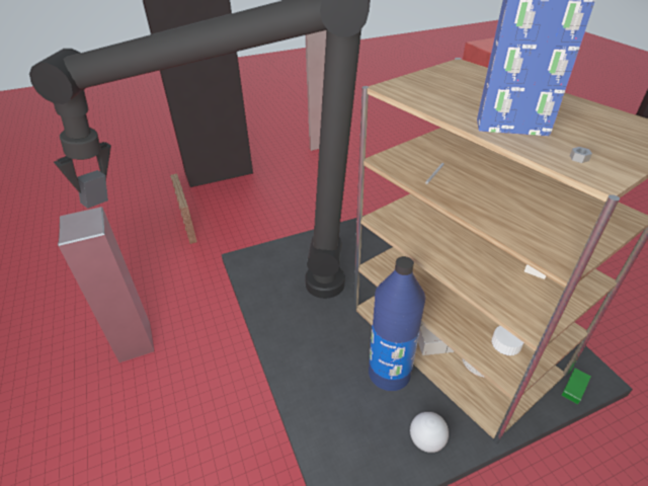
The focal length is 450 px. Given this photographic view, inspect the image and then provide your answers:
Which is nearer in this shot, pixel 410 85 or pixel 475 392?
pixel 410 85

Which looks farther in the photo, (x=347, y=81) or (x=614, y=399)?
(x=614, y=399)

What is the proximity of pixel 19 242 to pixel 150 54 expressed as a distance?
2.154 metres

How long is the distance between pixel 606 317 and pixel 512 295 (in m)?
1.563

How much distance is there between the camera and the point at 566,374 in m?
0.908

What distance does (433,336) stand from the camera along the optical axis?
0.941 m

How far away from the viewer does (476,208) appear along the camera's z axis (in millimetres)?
688

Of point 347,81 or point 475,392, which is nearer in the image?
point 347,81

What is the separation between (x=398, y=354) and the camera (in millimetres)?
823

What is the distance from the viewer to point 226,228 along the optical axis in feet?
8.147

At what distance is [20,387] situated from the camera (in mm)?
1732

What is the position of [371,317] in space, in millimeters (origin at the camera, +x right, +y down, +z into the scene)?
(109, 173, 1037)

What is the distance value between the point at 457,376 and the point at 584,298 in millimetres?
306

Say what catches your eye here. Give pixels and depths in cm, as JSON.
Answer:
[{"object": "block", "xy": [92, 188], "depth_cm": 99.3}, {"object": "bottle", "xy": [396, 327], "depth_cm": 77.4}, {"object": "cap", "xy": [506, 341], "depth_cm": 78.9}]

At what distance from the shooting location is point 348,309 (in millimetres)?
1068

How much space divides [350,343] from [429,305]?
20.8cm

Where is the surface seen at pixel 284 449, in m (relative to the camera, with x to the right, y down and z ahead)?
(-0.137, 0.707, 1.533)

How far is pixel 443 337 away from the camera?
82.6 cm
